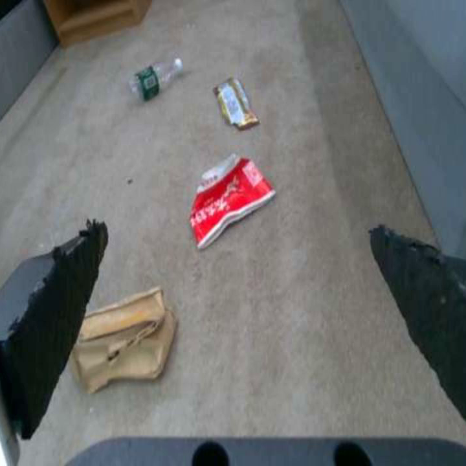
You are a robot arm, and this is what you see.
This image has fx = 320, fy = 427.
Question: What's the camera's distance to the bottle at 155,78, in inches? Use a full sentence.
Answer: From the viewpoint of this photo, the bottle at 155,78 is 37.0 inches away.

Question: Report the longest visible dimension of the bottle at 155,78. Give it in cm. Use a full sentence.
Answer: The actual length of the bottle at 155,78 is close to 16.9 centimetres.

